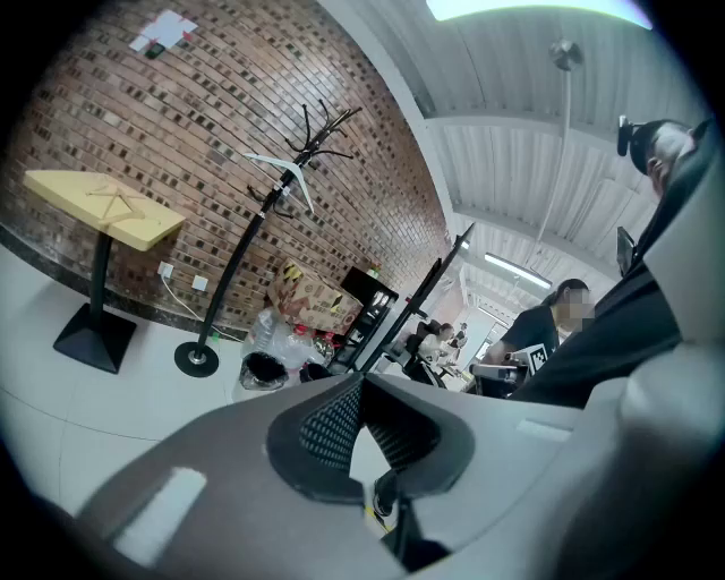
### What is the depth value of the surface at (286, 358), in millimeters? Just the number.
1001

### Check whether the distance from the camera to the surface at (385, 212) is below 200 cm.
Yes

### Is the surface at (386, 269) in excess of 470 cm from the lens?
No

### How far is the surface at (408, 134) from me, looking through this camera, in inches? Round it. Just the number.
50

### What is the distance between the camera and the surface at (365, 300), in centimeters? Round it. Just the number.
144

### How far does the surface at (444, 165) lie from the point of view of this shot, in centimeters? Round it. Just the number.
195

